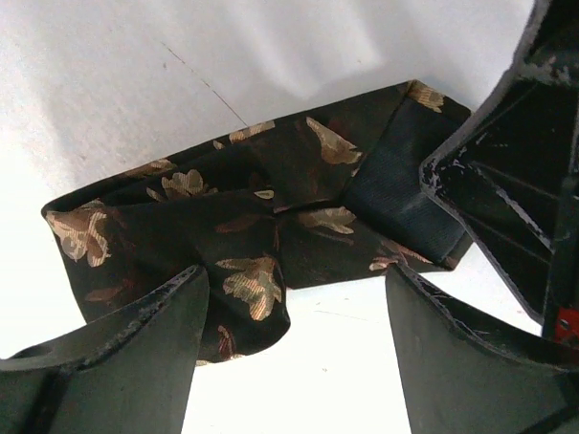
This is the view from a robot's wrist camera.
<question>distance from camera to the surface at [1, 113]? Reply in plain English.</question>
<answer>About 7.6 inches from the camera.</answer>
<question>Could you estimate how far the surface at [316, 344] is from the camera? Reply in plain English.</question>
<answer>The surface at [316, 344] sits about 8.0 inches away.</answer>
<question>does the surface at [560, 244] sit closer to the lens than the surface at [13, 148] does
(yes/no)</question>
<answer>yes</answer>
